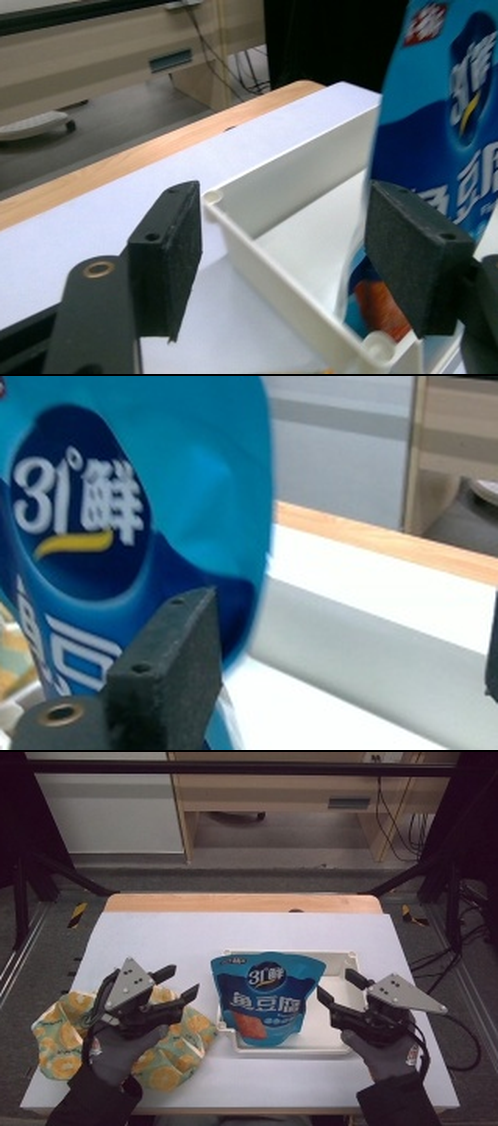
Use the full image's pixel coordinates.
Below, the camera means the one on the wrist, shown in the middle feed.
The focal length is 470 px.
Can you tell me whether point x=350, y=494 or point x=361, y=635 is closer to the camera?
point x=361, y=635
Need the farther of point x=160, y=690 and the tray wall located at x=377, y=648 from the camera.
the tray wall located at x=377, y=648
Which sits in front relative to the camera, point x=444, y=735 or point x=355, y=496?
point x=444, y=735
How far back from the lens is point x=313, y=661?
34.6 cm
